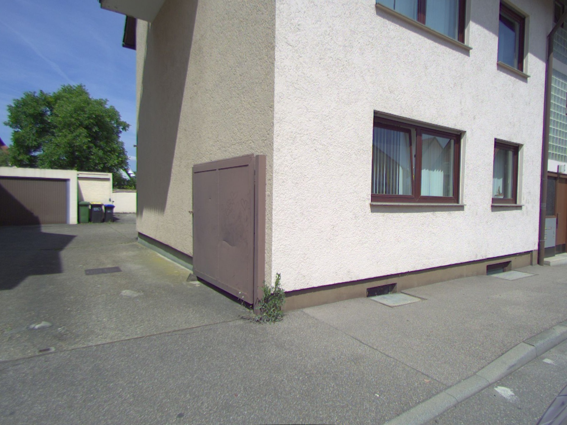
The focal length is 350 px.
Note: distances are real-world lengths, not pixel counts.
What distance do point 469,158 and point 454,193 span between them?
2.25 feet

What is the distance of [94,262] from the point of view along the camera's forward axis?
790 centimetres

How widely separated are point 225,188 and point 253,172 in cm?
80

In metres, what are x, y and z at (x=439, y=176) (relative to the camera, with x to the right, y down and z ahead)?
(2.97, -0.67, 6.59)

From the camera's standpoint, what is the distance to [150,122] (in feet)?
31.6

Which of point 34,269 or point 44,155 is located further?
point 44,155

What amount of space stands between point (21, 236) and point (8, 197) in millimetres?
5343

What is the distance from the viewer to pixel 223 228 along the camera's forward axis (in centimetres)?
519

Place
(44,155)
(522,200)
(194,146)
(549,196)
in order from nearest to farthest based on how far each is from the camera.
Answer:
(194,146) → (522,200) → (549,196) → (44,155)

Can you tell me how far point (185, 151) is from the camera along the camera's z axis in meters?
7.09

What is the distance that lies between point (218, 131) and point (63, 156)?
3342cm

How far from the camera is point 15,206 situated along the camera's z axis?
54.6 feet

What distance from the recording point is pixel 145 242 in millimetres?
10490

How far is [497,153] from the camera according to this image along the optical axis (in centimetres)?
773

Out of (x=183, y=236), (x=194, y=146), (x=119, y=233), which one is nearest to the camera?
(x=194, y=146)

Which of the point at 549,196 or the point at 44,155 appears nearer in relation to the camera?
the point at 549,196

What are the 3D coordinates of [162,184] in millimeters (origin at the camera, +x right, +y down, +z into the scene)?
(-2912, -658, 8603)

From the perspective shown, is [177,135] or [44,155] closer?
[177,135]

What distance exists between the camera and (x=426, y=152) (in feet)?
20.8

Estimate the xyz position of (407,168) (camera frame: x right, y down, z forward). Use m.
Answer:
(2.15, -0.73, 6.01)

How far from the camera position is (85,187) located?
18.9 metres

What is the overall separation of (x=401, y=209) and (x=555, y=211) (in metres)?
6.14

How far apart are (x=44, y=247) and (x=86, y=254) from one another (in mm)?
2174
